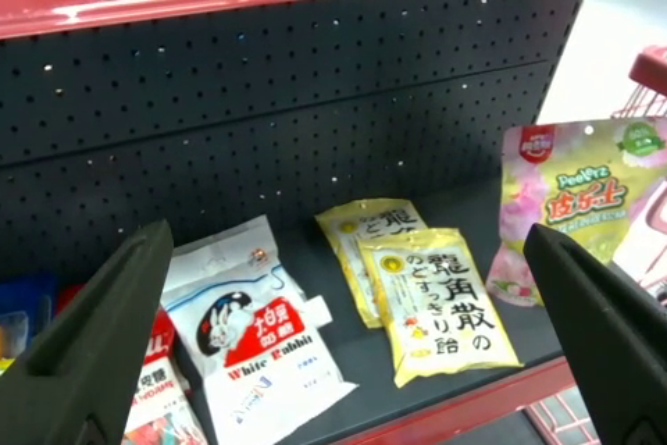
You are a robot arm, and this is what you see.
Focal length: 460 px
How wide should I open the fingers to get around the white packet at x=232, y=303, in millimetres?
122
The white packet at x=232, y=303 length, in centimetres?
21.5
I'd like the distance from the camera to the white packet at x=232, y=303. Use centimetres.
46.1
